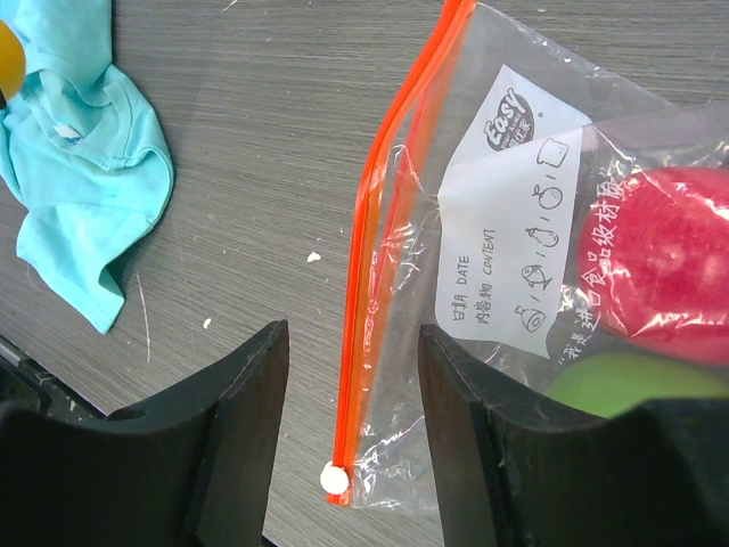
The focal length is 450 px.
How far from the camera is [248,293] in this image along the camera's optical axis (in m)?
0.33

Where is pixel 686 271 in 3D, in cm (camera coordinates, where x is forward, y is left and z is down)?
(15.1, -11.2, -0.2)

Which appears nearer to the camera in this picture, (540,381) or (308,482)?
(540,381)

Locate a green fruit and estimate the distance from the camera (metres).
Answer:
[627, 382], 0.175 metres

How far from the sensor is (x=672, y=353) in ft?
0.54

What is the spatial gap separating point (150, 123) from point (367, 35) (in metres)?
0.21

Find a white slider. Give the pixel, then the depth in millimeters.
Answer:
(333, 480), 240 millimeters

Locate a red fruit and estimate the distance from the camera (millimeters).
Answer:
[661,262], 155 millimeters

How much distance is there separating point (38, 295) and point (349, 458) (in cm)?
40.1

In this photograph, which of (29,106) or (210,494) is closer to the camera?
(210,494)

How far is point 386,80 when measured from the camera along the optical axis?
0.30 meters

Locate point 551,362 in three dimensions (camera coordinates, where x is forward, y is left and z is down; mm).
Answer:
(193, -84, 36)

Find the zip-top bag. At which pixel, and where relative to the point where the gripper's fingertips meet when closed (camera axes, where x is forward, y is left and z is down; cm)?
(501, 239), offset (3.3, -6.1, -3.4)

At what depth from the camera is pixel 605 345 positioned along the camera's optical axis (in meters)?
0.18

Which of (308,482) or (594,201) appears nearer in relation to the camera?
(594,201)

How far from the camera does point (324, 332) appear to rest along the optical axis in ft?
0.98

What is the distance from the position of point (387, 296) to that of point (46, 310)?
41.0 cm

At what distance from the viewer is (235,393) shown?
0.285 feet

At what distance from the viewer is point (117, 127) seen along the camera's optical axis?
16.09 inches

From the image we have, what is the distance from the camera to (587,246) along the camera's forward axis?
0.17 meters

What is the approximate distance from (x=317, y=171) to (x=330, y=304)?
3.76 inches
